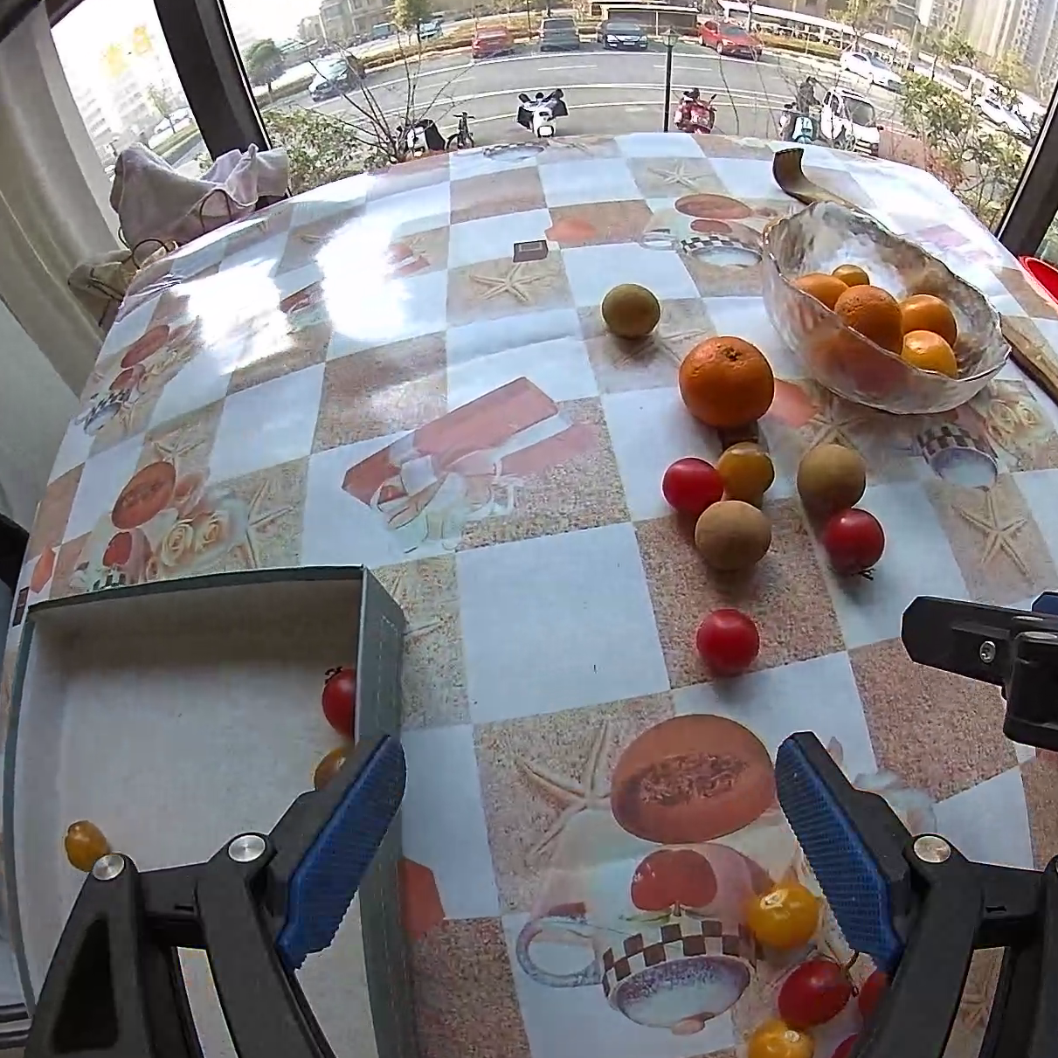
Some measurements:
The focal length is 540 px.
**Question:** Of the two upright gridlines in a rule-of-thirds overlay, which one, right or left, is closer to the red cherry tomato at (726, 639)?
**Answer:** right

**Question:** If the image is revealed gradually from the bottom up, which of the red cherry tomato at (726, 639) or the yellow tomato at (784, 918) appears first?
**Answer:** the yellow tomato

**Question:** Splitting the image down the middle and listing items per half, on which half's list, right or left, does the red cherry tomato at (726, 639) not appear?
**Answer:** left

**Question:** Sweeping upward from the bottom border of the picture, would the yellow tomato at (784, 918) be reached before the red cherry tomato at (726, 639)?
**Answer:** yes

